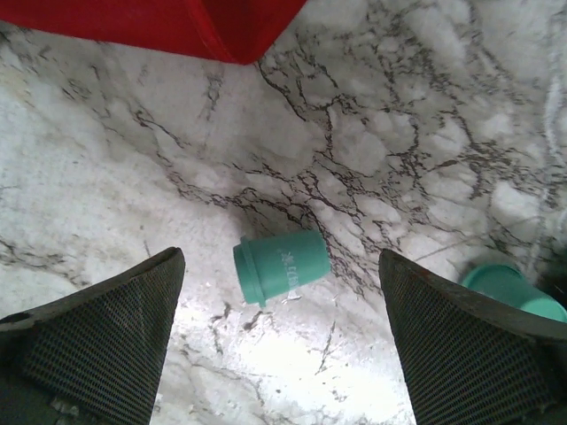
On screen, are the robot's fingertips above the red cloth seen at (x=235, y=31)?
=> no
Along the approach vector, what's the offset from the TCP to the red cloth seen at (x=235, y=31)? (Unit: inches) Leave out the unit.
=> 3.6
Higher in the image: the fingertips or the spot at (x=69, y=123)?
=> the spot at (x=69, y=123)
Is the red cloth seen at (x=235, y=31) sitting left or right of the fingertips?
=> left
